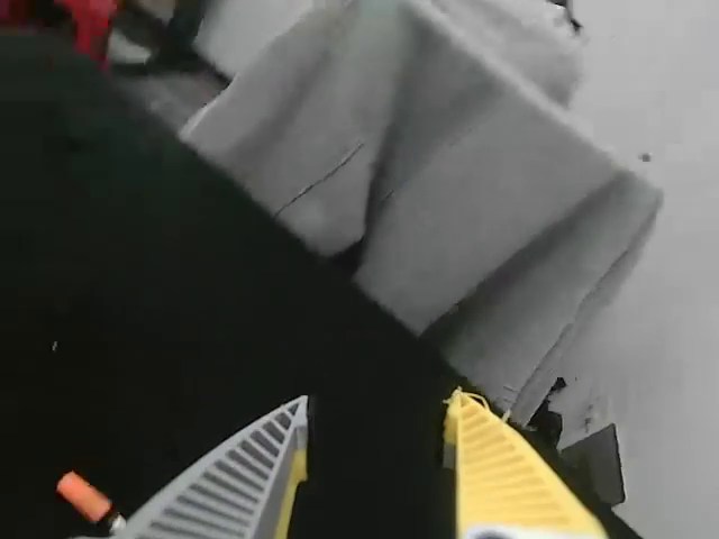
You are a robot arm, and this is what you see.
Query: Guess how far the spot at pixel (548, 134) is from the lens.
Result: 55.0cm.
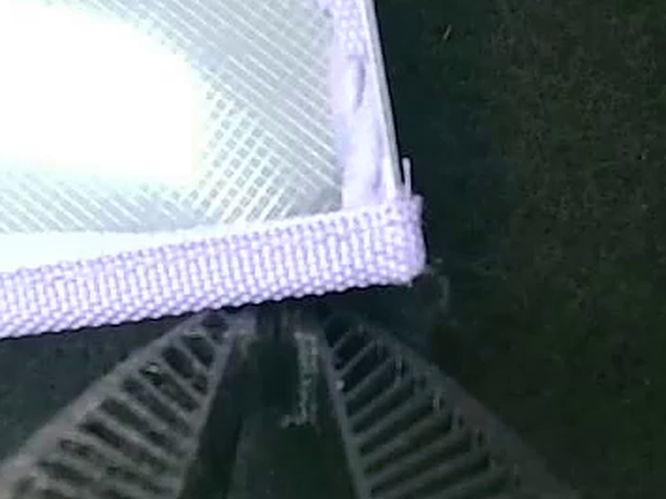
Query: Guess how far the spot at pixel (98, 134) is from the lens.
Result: 13.8cm.
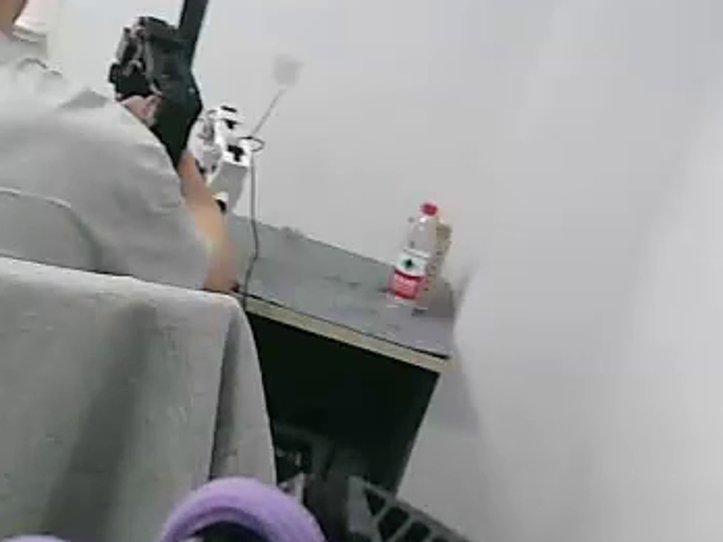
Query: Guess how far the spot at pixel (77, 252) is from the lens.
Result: 80.8cm.
